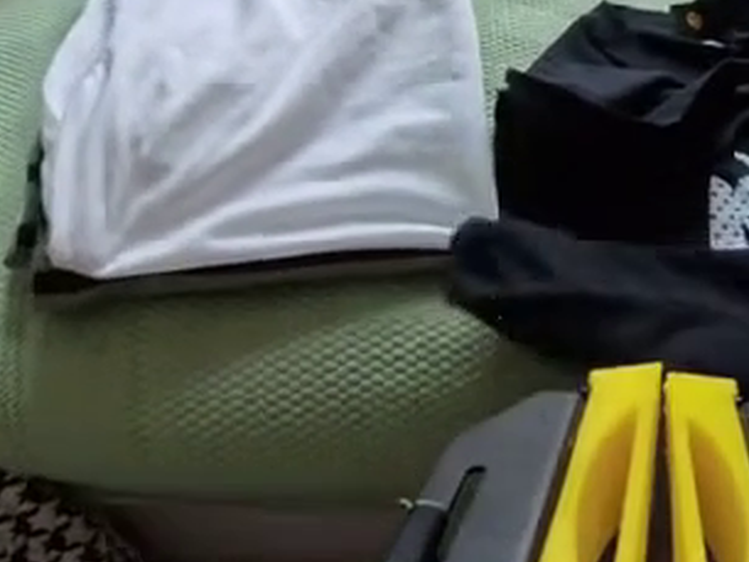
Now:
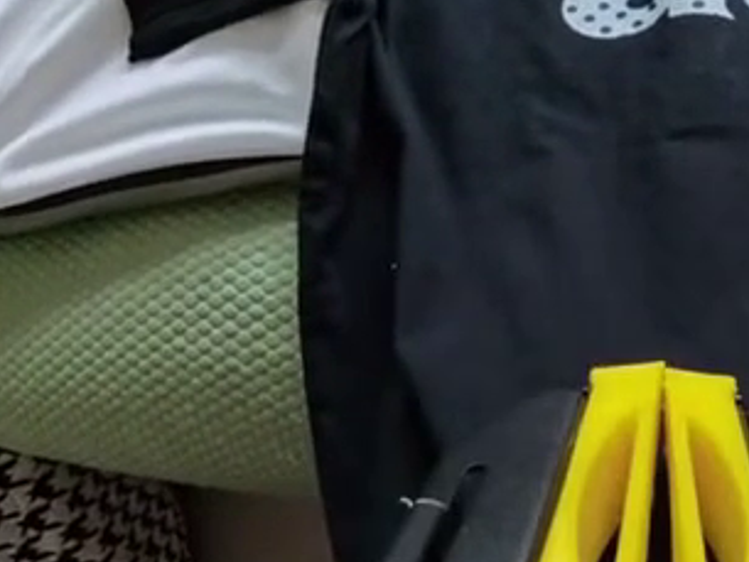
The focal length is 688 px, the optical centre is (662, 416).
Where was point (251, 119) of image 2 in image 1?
[431, 223]
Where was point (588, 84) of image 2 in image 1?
[637, 217]
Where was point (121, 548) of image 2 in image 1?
out of view
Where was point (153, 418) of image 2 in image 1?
[342, 440]
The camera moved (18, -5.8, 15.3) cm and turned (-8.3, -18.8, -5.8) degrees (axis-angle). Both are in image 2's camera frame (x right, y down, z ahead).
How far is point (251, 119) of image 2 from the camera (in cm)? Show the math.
In image 1: (431, 223)
Lens distortion: too large to triangulate
Depth by eye ≈ 24.5 cm
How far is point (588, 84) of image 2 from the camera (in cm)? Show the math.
In image 1: (637, 217)
Lens distortion: too large to triangulate
Depth by eye ≈ 27.1 cm
